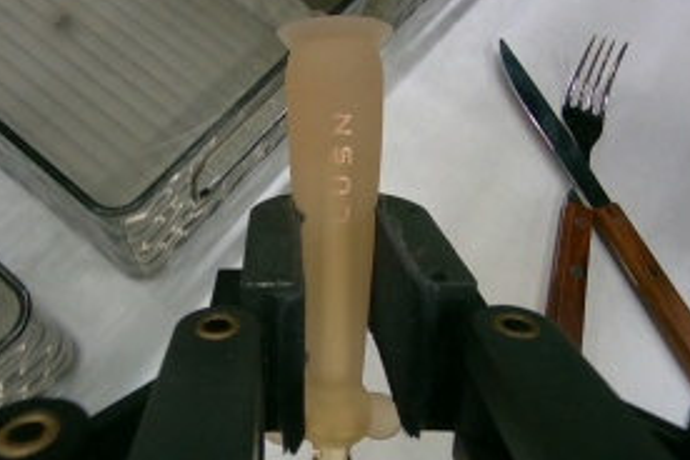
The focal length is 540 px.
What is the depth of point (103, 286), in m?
0.231
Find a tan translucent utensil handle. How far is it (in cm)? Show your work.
Location: (336, 43)
Endpoints: (335, 18), (335, 448)
Span in the image = 448 - 18 = 430 px
True span ≈ 6.8 cm
Distance from the camera = focal length · true span / span in the image = 540 · 6.8 / 430 = 8.5 cm
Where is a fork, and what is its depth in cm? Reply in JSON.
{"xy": [586, 98], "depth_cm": 30.2}
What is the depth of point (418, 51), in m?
0.305
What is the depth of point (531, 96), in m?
0.291
